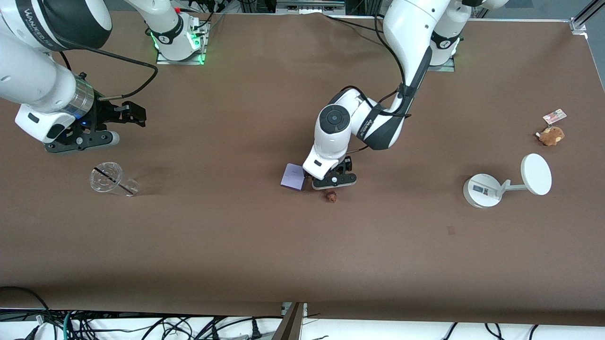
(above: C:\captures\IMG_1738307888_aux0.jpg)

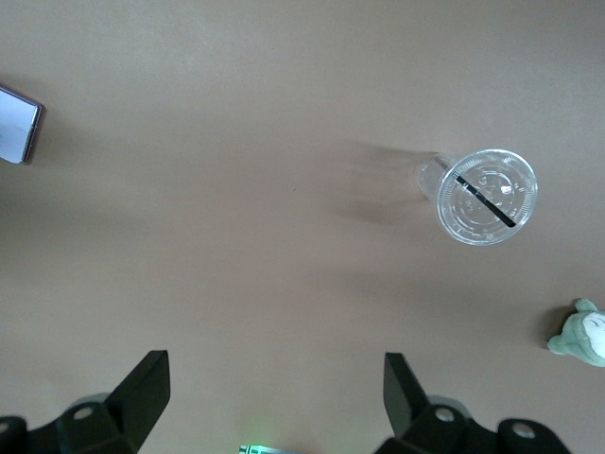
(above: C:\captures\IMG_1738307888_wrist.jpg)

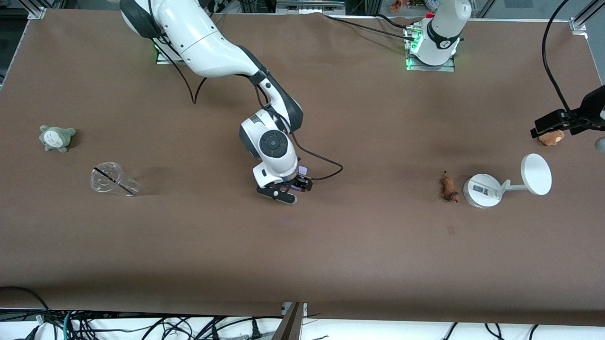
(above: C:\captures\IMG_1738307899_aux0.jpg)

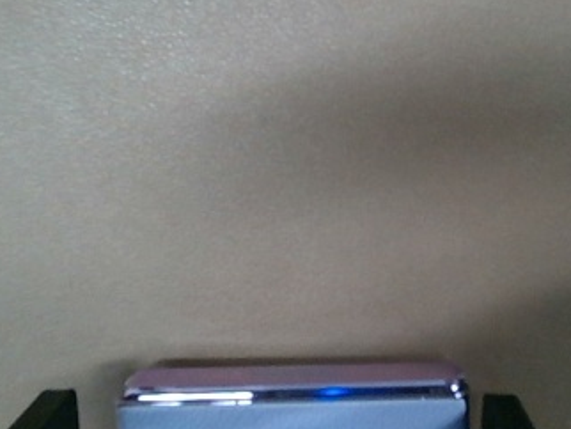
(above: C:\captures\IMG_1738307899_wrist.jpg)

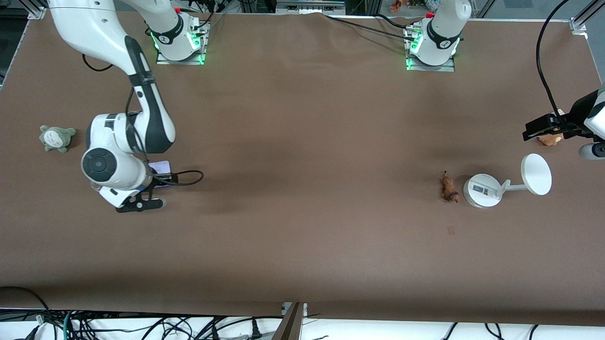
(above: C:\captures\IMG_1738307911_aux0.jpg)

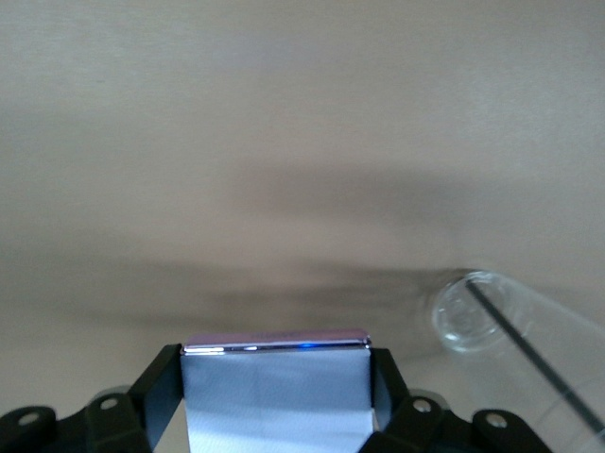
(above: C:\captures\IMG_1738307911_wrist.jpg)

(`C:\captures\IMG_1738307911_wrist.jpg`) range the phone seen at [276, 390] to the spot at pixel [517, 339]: 6.1 inches
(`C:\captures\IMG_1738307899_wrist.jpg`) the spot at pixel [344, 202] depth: 5.9 inches
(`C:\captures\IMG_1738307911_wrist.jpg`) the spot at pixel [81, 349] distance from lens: 9.5 inches
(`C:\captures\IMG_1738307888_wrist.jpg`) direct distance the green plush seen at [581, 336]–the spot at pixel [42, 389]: 33.4 inches
